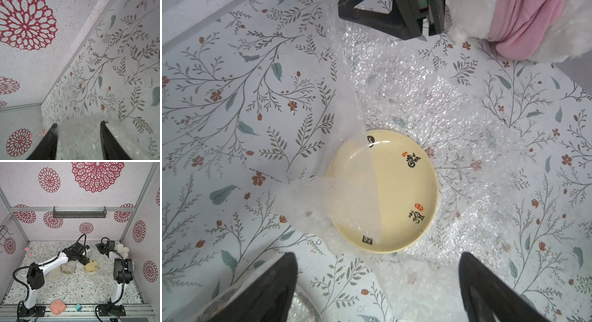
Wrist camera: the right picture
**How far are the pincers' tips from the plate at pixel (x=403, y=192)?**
16.0 cm

